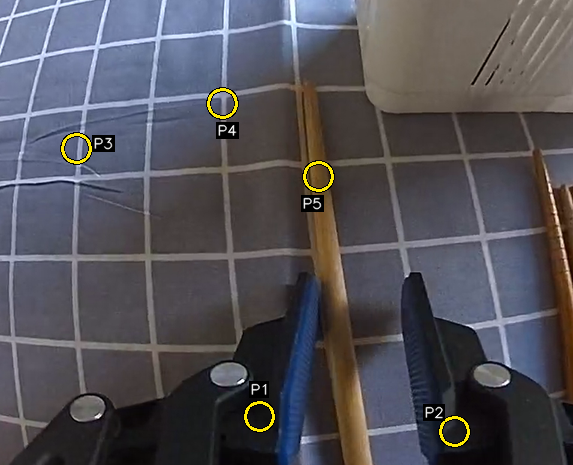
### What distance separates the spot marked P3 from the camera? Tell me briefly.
I'd estimate 0.148 meters.

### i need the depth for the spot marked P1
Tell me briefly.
About 0.077 meters.

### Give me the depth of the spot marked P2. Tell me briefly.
0.070 meters.

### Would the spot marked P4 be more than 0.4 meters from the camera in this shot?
no

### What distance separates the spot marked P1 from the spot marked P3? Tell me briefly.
Roughly 0.115 meters.

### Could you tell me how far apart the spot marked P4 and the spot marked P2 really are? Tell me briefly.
It comes to 0.121 meters.

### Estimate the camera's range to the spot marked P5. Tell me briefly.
Maybe 0.141 meters.

